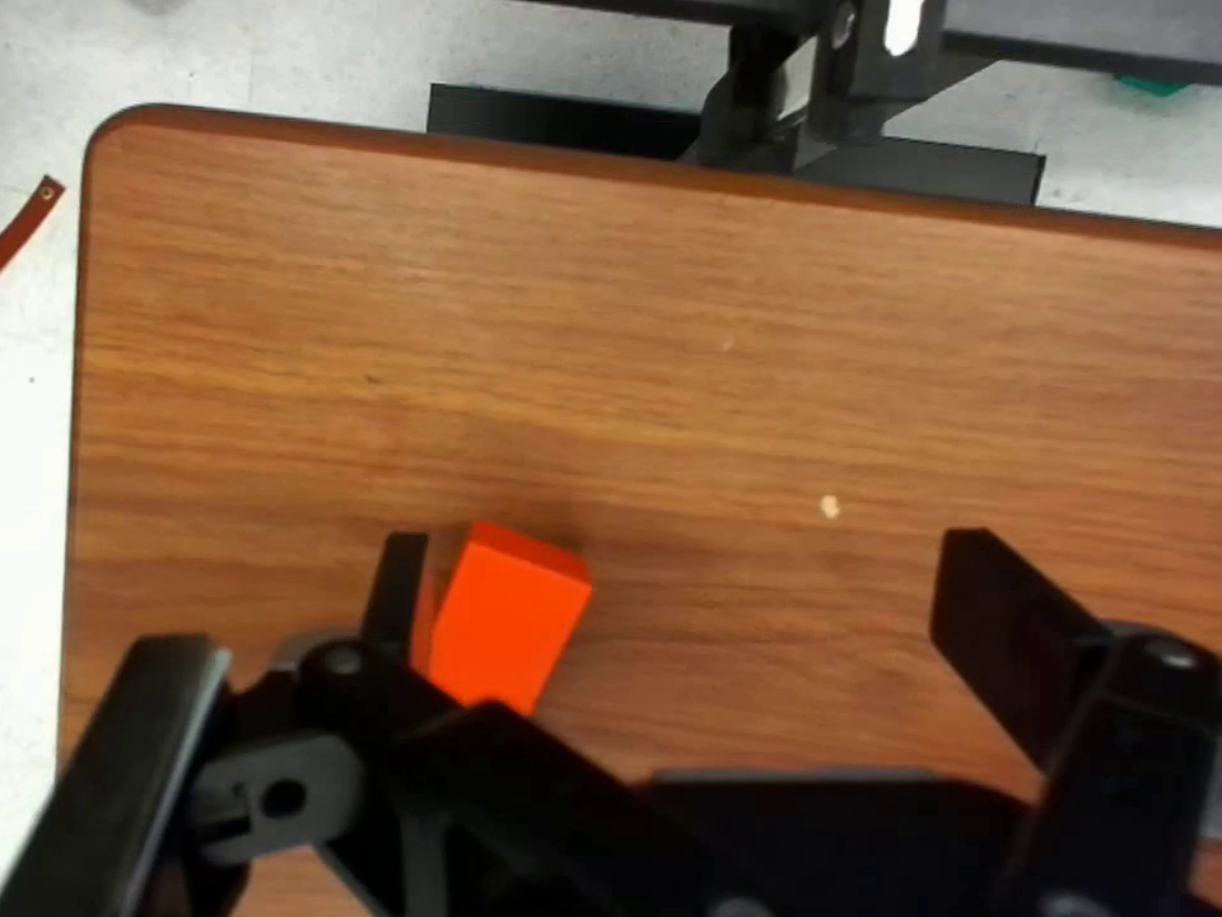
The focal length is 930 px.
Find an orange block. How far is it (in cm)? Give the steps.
Pixel: (522, 587)
Edge pixels: (446, 592), (562, 651)
Apparent size = √((562 - 446)² + (651 - 592)²) = 130 px
Real size ≈ 3.0 cm
Depth = focal length · real size / apparent size = 930 · 3.0 / 130 = 21.5 cm
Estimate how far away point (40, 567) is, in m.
0.994
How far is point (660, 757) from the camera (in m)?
0.250
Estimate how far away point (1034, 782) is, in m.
0.249
